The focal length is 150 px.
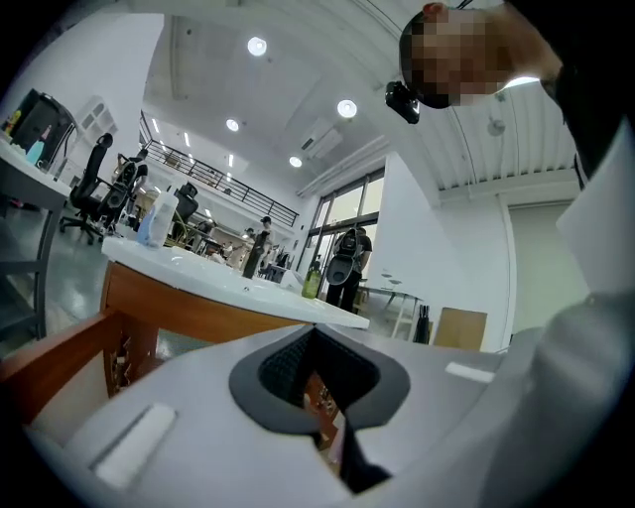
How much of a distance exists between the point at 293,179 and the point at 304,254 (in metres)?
3.771

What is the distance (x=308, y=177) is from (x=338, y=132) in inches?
104.83

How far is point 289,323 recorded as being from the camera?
269mm

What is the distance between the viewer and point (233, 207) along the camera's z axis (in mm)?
5382

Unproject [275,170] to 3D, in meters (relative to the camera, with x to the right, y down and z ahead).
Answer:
(-1.696, -3.697, 6.323)

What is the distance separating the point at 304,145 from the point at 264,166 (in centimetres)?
263.1

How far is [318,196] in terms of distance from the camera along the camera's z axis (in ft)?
21.582

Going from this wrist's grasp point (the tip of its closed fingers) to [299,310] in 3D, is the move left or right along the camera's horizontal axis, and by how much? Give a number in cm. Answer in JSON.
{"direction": "left", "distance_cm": 3.3}

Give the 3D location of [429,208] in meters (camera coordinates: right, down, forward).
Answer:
(2.072, -0.733, 2.207)

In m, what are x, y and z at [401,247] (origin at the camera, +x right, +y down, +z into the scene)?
(1.591, -0.046, 2.439)

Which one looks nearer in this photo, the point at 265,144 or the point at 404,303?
the point at 404,303

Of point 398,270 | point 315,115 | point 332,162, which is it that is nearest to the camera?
point 398,270

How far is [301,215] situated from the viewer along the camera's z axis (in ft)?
22.633

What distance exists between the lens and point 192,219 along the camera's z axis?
5152 mm

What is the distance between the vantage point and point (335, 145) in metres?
4.458

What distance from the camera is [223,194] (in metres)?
5.104

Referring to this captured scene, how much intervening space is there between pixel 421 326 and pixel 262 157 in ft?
24.827

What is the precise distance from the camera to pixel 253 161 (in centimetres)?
578.1

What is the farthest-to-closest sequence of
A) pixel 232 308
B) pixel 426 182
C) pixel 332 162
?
pixel 332 162 → pixel 426 182 → pixel 232 308

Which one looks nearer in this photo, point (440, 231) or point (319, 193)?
point (440, 231)

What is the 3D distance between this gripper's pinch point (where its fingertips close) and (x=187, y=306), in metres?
0.211

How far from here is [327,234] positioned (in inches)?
200.30

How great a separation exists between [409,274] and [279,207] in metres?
5.932

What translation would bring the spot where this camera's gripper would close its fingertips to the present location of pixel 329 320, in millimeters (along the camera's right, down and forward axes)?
(32, 107, 207)

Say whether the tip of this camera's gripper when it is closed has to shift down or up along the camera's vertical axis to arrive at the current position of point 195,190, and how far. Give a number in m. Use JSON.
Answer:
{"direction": "up", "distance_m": 0.770}

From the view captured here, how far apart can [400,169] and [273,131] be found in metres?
4.723

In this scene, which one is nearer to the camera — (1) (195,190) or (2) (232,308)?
(2) (232,308)
